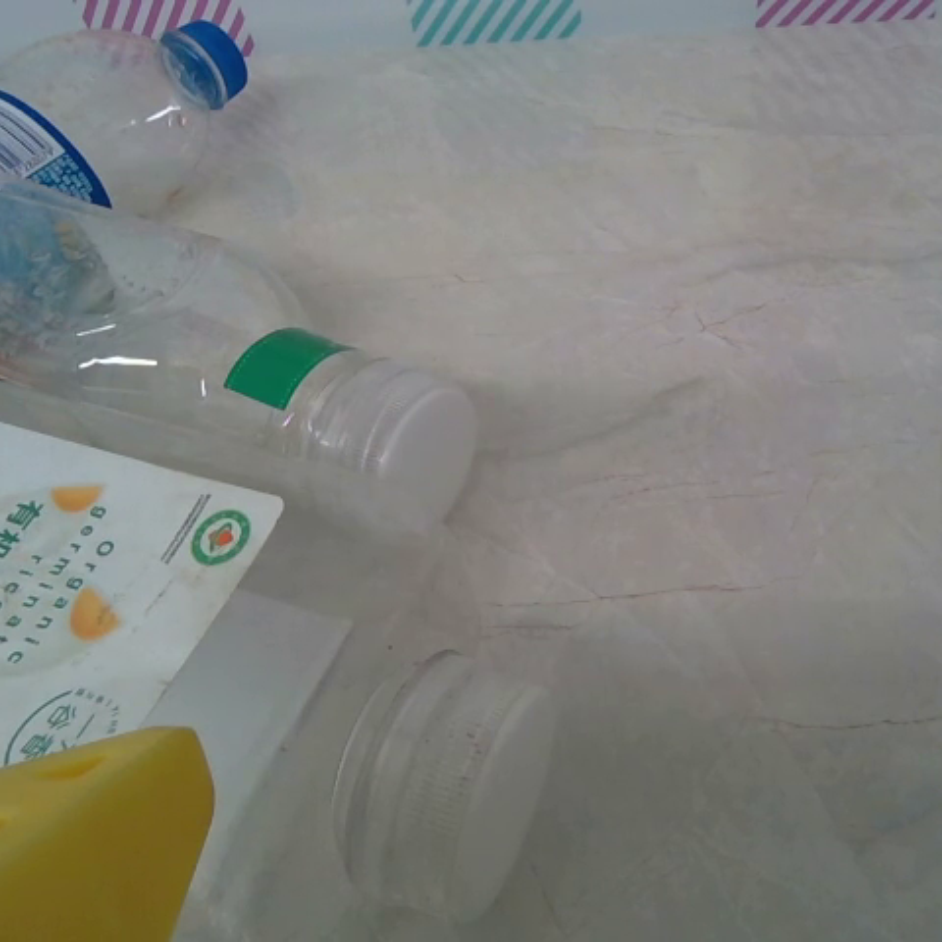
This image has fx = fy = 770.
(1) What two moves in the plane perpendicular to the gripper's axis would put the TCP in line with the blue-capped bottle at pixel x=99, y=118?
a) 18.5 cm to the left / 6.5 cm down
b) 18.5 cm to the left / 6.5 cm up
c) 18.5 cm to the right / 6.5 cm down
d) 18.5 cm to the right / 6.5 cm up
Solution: b) 18.5 cm to the left / 6.5 cm up
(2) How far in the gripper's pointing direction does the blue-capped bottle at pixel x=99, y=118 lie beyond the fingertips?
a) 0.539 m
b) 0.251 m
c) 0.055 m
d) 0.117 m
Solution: b) 0.251 m
